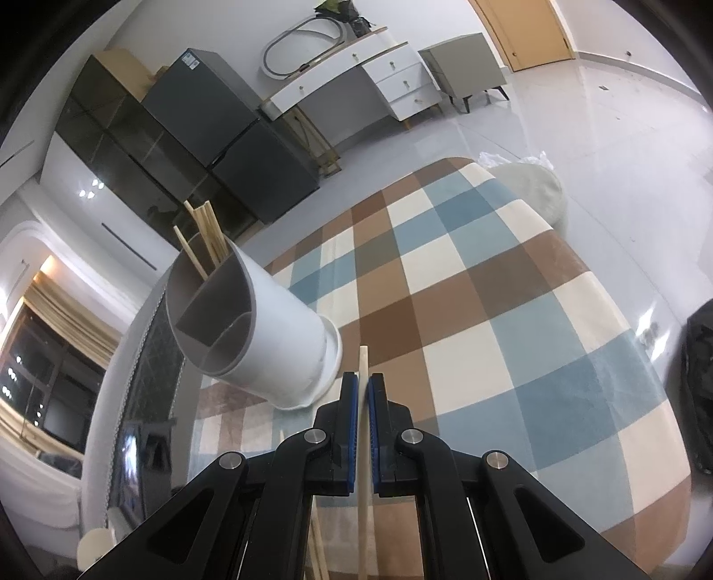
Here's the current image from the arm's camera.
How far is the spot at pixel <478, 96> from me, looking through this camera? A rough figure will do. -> 134 centimeters.
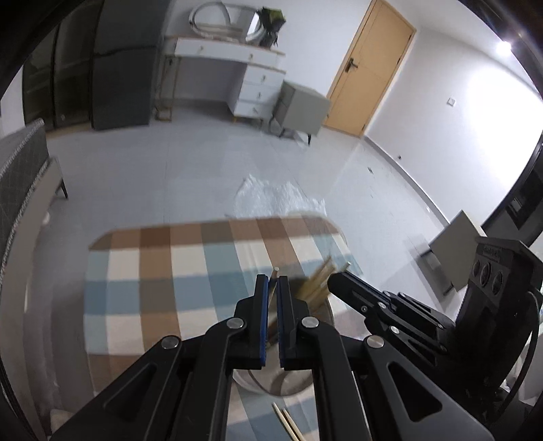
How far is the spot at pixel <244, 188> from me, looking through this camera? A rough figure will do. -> 108 centimeters.
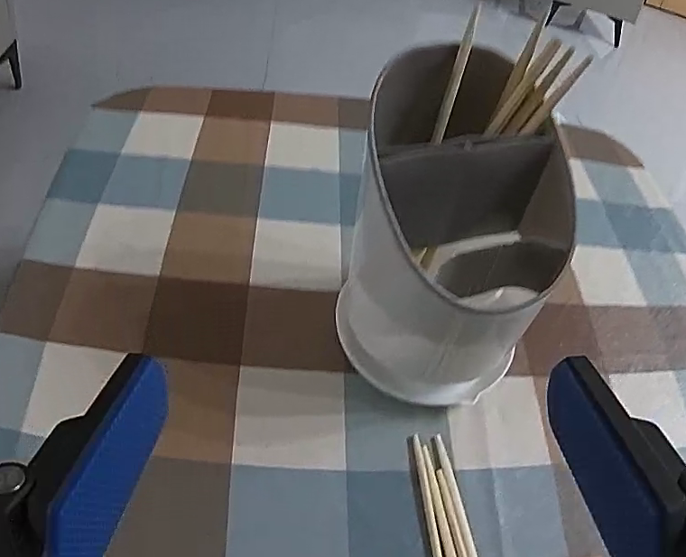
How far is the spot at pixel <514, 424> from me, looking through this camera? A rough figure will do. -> 33 centimeters.
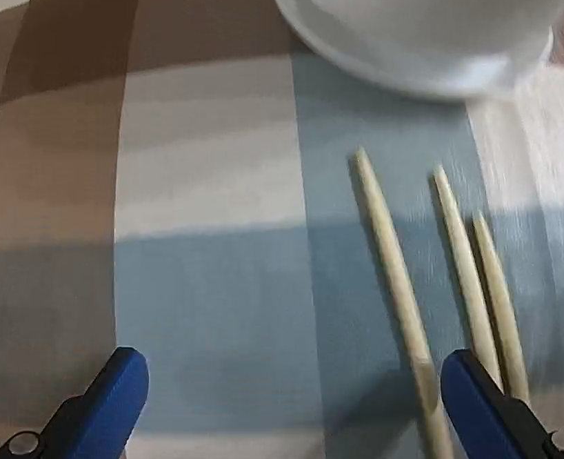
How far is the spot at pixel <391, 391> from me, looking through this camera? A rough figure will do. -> 12 centimeters.
